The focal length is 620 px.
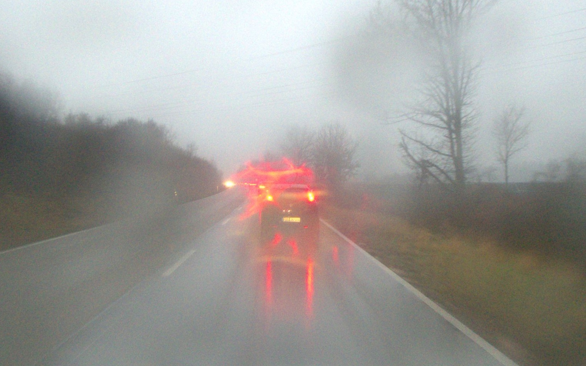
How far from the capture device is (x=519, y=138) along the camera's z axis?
45.0 metres

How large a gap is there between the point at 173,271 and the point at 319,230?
6.61 metres

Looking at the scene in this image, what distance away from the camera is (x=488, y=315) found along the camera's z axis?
24.8 ft

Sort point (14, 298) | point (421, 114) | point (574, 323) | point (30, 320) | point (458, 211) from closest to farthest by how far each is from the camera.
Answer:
1. point (30, 320)
2. point (574, 323)
3. point (14, 298)
4. point (458, 211)
5. point (421, 114)

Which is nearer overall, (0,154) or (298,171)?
(298,171)

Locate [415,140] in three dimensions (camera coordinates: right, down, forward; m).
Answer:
(7.10, -2.37, 36.31)

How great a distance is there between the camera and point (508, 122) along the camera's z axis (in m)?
44.6

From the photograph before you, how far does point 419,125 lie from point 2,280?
29741mm

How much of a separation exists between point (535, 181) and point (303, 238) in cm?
629

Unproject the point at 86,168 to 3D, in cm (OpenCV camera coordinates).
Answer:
(-1180, -80, 3552)

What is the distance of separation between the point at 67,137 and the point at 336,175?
37.5 metres

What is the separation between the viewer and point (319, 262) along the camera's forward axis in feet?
54.1

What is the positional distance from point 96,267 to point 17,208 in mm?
13407

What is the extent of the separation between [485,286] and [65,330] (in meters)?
6.23

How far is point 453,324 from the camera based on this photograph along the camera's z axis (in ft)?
23.9

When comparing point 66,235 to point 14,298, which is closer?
point 14,298

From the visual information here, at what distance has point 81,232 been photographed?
18298 mm

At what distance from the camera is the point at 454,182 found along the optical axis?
34862 mm

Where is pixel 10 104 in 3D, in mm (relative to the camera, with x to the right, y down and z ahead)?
(-12002, -3186, 26372)

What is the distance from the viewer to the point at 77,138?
122 feet

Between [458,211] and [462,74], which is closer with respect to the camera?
[458,211]

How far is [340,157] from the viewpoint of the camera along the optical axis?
66452 millimetres

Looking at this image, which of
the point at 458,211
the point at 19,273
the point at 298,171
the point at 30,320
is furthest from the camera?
the point at 458,211
